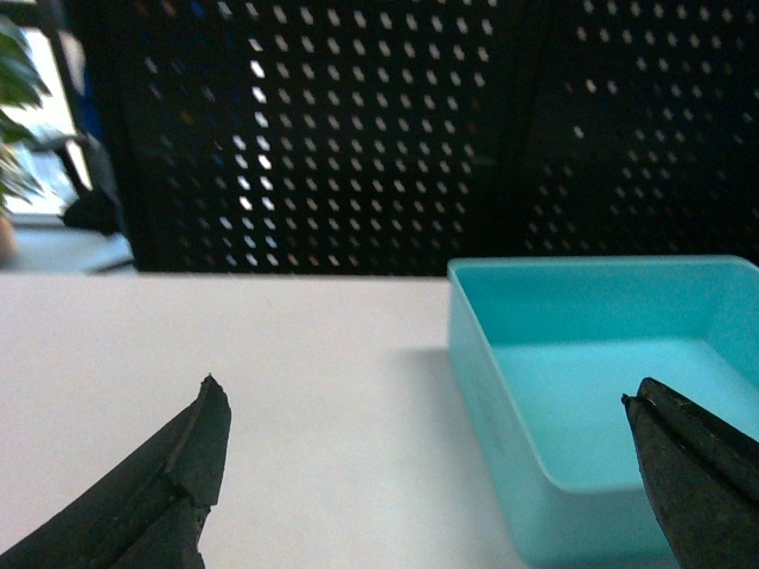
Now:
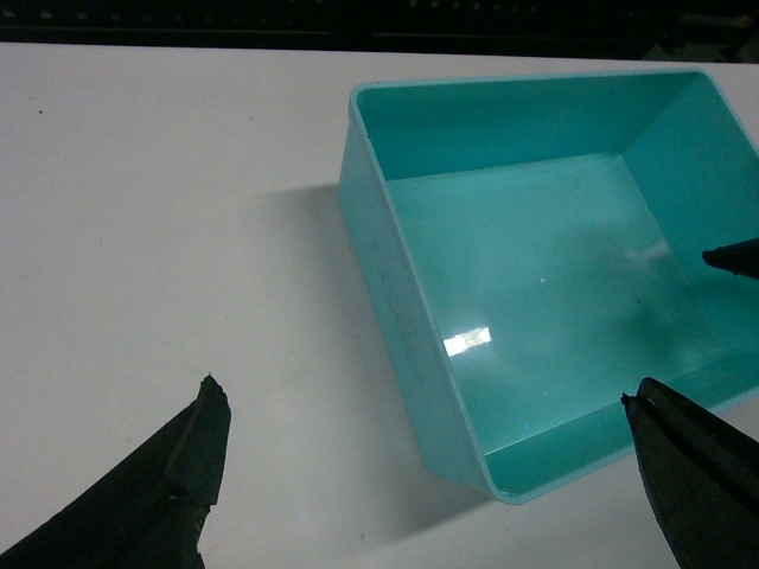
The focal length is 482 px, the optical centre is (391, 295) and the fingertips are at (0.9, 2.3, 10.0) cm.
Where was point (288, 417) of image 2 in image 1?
[393, 491]
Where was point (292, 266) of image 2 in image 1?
[408, 388]
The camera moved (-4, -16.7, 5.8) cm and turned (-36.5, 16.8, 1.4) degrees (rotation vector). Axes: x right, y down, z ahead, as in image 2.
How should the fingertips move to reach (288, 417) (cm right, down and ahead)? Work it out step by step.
Match in image 1: (393, 491)
Lens distortion: small
Without the rotation = (393, 491) rotated by (36.5, -16.8, -1.4) degrees = (247, 172)
Shift in y = 172 − 417 = -245 px
Pixels from centre = 172 − 295 = -123 px
Depth = (focal length × move down − pixels from centre × move ahead) ÷ shift = (482 × (-16.7) − (-123) × 5.8) ÷ (-245) = (-8049.4 − (-713.4)) ÷ (-245) = -7336 ÷ (-245) = 29.9 cm
Right of the camera = (x − centre x) × depth ÷ focal length = (288 − 391) × 29.9 ÷ 482 = -6.4 cm
Down from the camera = (y − centre y) × depth ÷ focal length = (417 − 295) × 29.9 ÷ 482 = 7.6 cm
Offset = (right, down, depth) − fingertips = (-6.4, 7.6, 29.9) − (0.9, 2.3, 10.0) = (-7.3, 5.3, 19.9) cm
If I closed now, would that point be between the fingertips? no
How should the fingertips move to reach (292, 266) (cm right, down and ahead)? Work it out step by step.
Match in image 1: (408, 388)
Lens distortion: small
Without the rotation = (408, 388) rotated by (36.5, -16.8, -1.4) degrees = (252, 61)
Shift in y = 61 − 266 = -205 px
Pixels from centre = 61 − 295 = -234 px
Depth = (focal length × move down − pixels from centre × move ahead) ÷ shift = (482 × (-16.7) − (-234) × 5.8) ÷ (-205) = (-8049.4 − (-1357.2)) ÷ (-205) = -6692.2 ÷ (-205) = 32.6 cm
Right of the camera = (x − centre x) × depth ÷ focal length = (292 − 391) × 32.6 ÷ 482 = -6.7 cm
Down from the camera = (y − centre y) × depth ÷ focal length = (266 − 295) × 32.6 ÷ 482 = -2.0 cm
Offset = (right, down, depth) − fingertips = (-6.7, -2.0, 32.6) − (0.9, 2.3, 10.0) = (-7.6, -4.3, 22.6) cm
If I closed now, would that point be between the fingertips? no
